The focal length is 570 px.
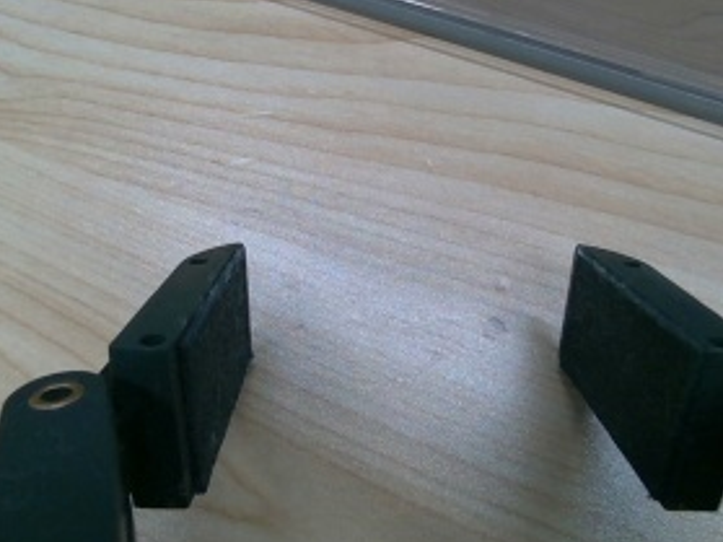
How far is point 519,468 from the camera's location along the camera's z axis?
3.78 inches

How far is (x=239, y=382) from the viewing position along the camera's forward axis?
9.8 centimetres

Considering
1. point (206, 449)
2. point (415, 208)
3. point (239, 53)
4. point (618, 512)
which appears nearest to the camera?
point (206, 449)

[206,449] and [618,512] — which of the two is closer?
[206,449]

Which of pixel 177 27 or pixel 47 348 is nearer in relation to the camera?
pixel 47 348

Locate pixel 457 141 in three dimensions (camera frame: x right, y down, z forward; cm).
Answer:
(2.2, -3.0, 13.1)

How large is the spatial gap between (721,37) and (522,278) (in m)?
0.094

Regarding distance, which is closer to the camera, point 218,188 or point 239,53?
point 218,188

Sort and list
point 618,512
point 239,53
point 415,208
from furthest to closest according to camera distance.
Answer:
point 239,53 → point 415,208 → point 618,512

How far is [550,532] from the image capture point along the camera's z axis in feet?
0.300

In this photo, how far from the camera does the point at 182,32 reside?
0.149 meters

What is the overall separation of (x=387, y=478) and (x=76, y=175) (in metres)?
0.094

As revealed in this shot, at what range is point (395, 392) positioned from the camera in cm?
10.2

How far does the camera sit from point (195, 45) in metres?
0.147

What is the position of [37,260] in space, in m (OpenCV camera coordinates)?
(-0.067, -0.002, 0.116)

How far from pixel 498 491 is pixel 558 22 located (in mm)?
120

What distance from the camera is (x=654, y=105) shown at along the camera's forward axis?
5.35 inches

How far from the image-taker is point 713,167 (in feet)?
0.416

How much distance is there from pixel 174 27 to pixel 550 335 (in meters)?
0.124

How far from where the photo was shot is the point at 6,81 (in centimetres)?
14.1

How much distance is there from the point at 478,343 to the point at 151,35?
0.117 m

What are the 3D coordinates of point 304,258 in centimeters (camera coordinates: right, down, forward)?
(-1.2, -0.3, 11.6)
